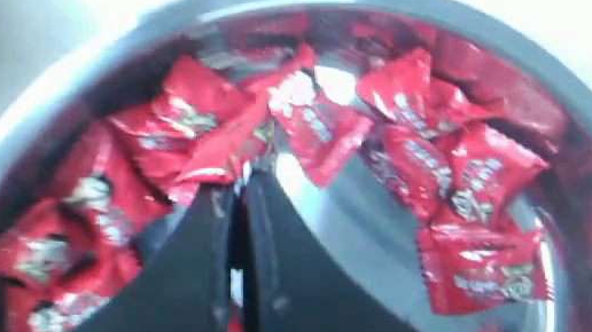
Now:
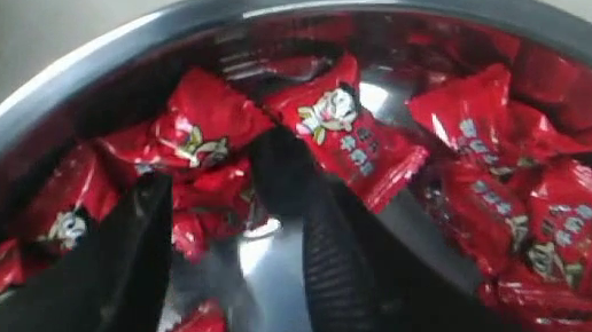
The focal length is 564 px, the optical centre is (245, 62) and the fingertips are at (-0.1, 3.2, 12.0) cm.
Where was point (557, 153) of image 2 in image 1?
[470, 119]
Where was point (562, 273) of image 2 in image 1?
[478, 212]
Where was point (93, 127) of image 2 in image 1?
[103, 109]
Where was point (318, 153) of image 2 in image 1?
[286, 126]
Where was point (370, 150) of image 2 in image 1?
[327, 121]
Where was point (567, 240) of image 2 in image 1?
[480, 186]
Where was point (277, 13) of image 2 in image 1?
[244, 12]
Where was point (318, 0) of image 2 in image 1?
[276, 0]
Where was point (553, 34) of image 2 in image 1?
[461, 24]
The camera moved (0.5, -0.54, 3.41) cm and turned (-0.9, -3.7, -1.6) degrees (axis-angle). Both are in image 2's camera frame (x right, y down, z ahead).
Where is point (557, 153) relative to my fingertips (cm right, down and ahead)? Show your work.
Same point in image 1: (470, 119)
Lens distortion: small
With the camera's turn undone = (470, 119) rotated by (0.9, 3.7, 1.6) degrees = (511, 118)
Disparity in x = 511 - 557 = -46 px
Pixels from centre = 511 - 245 = 266 px
Depth = (focal length * move right - pixels from centre * move ahead) / disparity = (564 * 0.5 - 266 * 3.41) / (-46) = (282 - 907.06) / (-46) = -625.06 / (-46) = 13.6 cm
Right of the camera = (x - centre x) * depth / focal length = (557 - 245) * 13.6 / 564 = 7.5 cm
Down from the camera = (y - centre y) * depth / focal length = (153 - 62) * 13.6 / 564 = 2.2 cm
Offset = (right, down, depth) - fingertips = (7.5, 2.2, 13.6) - (-0.1, 3.2, 12.0) = (7.6, -1.0, 1.6) cm
If I closed now, would that point be between the fingertips? no
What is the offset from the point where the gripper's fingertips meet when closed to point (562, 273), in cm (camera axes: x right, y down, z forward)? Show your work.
Same point in image 1: (478, 212)
Lens distortion: small
With the camera's turn undone = (478, 212) rotated by (0.9, 3.7, 1.6) degrees = (516, 214)
Disparity in y = 214 - 273 = -59 px
Pixels from centre = 214 - 62 = 152 px
Depth = (focal length * move down - pixels from centre * move ahead) / disparity = (564 * (-0.54) - 152 * 3.41) / (-59) = (-304.56 - 518.32) / (-59) = -822.88 / (-59) = 13.9 cm
Right of the camera ~ 7.7 cm
Down from the camera ~ 5.1 cm
Offset = (right, down, depth) - fingertips = (7.7, 5.1, 13.9) - (-0.1, 3.2, 12.0) = (7.8, 1.9, 1.9) cm
If I closed now, would that point be between the fingertips? no
